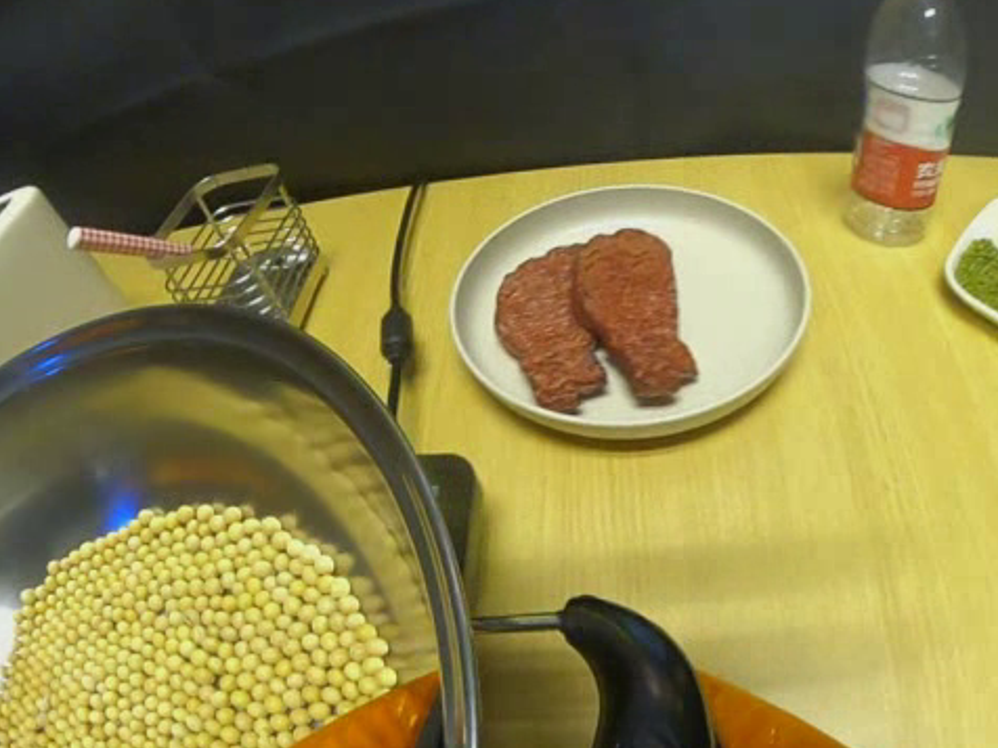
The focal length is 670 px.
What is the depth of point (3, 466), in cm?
19.1
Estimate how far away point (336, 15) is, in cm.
38.3
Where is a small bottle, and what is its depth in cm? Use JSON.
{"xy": [917, 49], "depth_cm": 29.2}
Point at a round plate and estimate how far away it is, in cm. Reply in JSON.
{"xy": [741, 273], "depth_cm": 39.5}
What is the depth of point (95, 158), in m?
0.432
